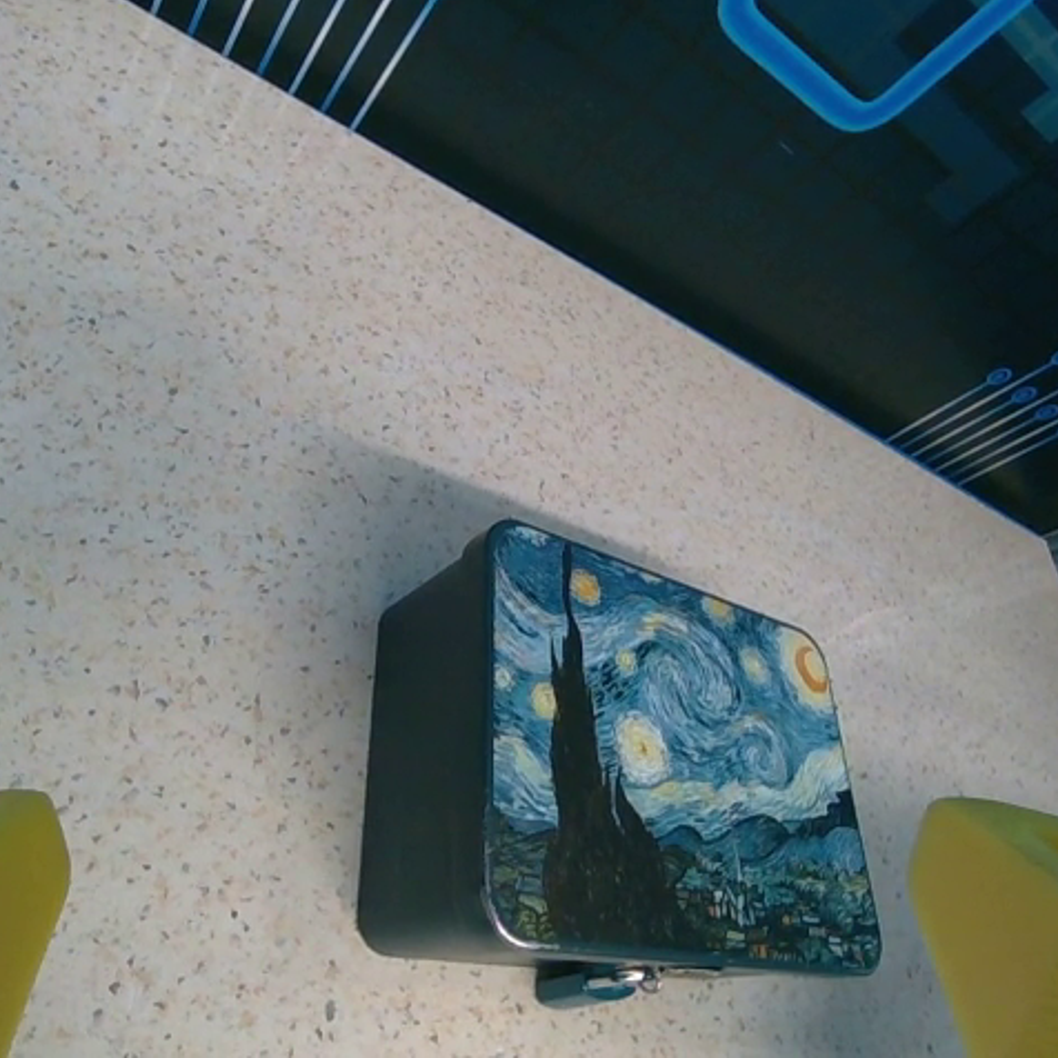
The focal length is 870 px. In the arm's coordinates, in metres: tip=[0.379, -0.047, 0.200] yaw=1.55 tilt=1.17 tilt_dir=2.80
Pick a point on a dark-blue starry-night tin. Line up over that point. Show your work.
Dark-blue starry-night tin: pixel (674, 756)
Going straight down, the gripper lands at: (54, 981)
Offset right in the picture ~ 0.158 m
Offset up in the picture ~ 0.070 m
Picture right, in the arm's axes = (cos(yaw), sin(yaw)) = (cos(1.55), sin(1.55)) = (0.021, 1.000)
Picture up, in the arm's axes = (-sin(yaw), cos(yaw)) = (-1.000, 0.021)
Move = offset right * picture right + offset up * picture up = 0.158 * (0.021, 1.000) + 0.070 * (-1.000, 0.021) = (-0.067, 0.159) m
New position = tip + move = (0.379, -0.047) + (-0.067, 0.159) = (0.312, 0.112) m
Length of the move = sqrt((-0.067)**2 + 0.159**2) = 0.173 m
Lined up before moving (within 0.02 m)? 0.173 >= 0.02, so no
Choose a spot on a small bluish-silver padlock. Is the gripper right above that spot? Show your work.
Small bluish-silver padlock: pixel (603, 985)
Going straight down, the gripper lands at: (54, 981)
Offset right in the picture ~ 0.164 m
Offset up in the picture ~ 0.007 m
Picture right, in the arm's axes = (cos(yaw), sin(yaw)) = (cos(1.55), sin(1.55)) = (0.021, 1.000)
Picture up, in the arm's axes = (-sin(yaw), cos(yaw)) = (-1.000, 0.021)
Move = offset right * picture right + offset up * picture up = 0.164 * (0.021, 1.000) + 0.007 * (-1.000, 0.021) = (-0.004, 0.164) m
New position = tip + move = (0.379, -0.047) + (-0.004, 0.164) = (0.375, 0.117) m
Length of the move = sqrt((-0.004)**2 + 0.164**2) = 0.164 m
Lined up (within 0.02 m)? 0.164 >= 0.02, so no
